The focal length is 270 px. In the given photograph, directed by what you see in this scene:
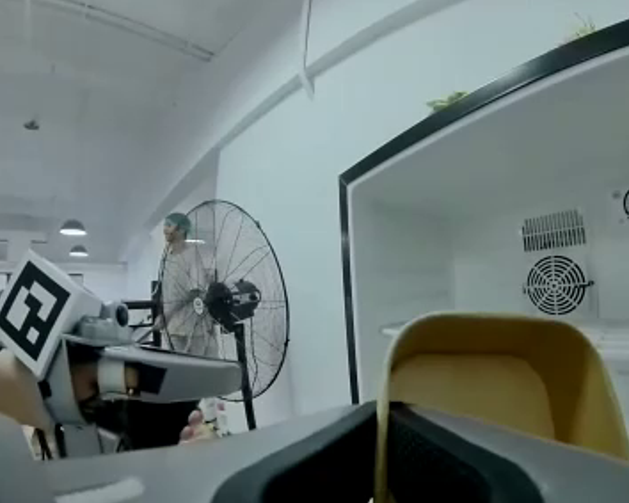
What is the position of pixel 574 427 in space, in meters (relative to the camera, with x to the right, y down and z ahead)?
(0.134, 0.096, 0.081)

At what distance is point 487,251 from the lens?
353 millimetres

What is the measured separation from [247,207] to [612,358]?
1591 millimetres

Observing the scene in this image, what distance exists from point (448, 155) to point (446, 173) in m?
0.040

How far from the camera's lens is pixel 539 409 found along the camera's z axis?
0.319 feet

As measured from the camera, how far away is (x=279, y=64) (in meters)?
1.370

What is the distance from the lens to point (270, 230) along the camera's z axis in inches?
53.04

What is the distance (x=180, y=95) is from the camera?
102.77 inches

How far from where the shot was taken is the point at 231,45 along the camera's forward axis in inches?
75.83

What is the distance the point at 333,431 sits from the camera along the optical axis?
3.17 inches

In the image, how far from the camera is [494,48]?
0.591m

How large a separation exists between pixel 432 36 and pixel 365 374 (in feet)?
3.560

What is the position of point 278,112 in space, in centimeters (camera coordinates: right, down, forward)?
(-21.8, -74.1, 140.2)

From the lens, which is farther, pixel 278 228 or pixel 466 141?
pixel 278 228

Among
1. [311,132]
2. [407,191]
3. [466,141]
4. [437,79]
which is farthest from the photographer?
[311,132]

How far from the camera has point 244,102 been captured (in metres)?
1.605

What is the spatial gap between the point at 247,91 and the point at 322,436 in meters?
1.897

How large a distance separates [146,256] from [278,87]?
295.4 cm

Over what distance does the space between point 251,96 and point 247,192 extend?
593 millimetres

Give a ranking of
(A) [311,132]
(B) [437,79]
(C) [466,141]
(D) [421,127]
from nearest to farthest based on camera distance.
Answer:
(C) [466,141] → (D) [421,127] → (B) [437,79] → (A) [311,132]

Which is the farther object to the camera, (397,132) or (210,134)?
(210,134)

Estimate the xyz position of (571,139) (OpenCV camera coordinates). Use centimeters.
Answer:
(22.3, -11.0, 16.3)

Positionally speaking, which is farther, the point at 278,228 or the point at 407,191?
the point at 278,228
